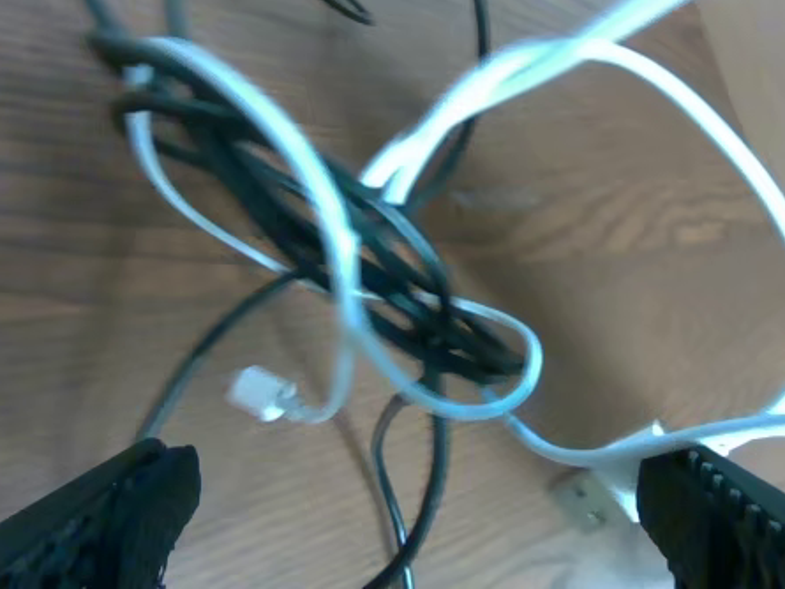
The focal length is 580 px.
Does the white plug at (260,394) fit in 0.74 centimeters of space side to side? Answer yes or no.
no

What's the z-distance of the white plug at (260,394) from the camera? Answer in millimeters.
about 242 millimeters

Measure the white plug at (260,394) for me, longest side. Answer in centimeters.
about 2.7 centimeters

